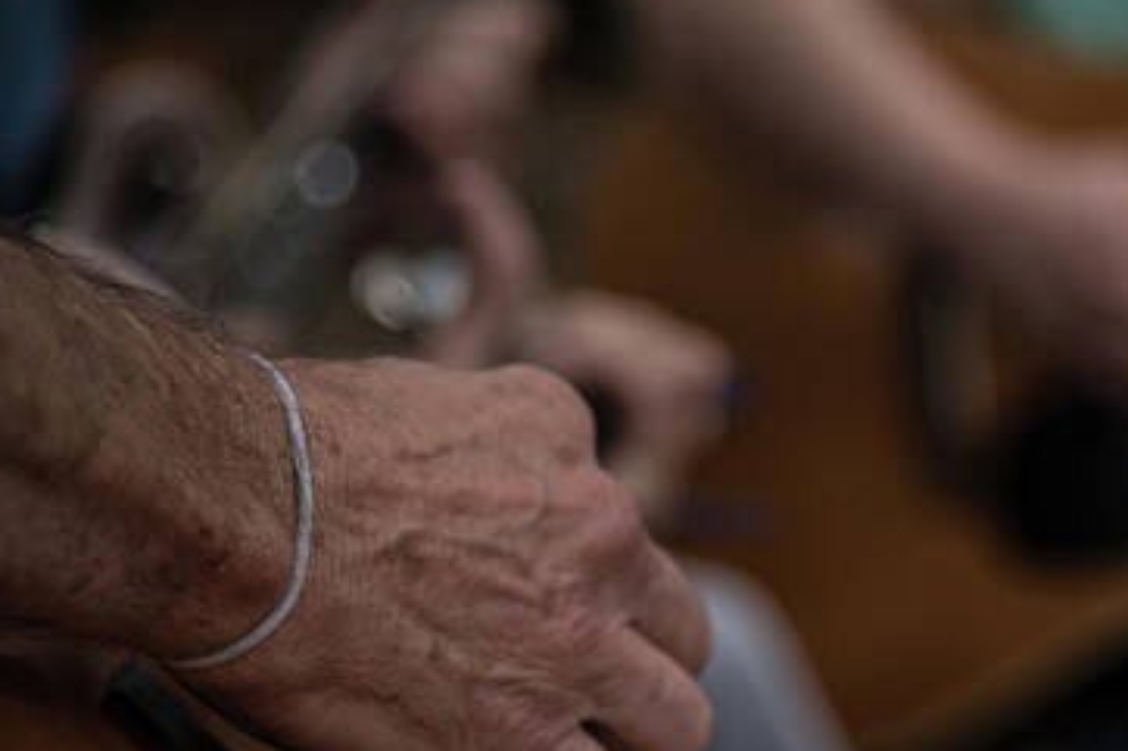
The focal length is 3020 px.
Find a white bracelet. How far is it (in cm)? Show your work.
Pixel: (300, 528)
Endpoints: (250, 649), (288, 381)
Size in the image = sqrt((288 - 250)^2 + (649 - 381)^2) = 271 px
Actual size: about 6.6 cm
Depth = focal length * actual size / size in the image = 3020 * 6.6 / 271 = 73.5 cm
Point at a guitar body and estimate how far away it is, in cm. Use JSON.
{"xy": [930, 553], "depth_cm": 143.7}
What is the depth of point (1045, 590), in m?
1.39
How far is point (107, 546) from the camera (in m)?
0.70
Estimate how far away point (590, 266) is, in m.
1.55
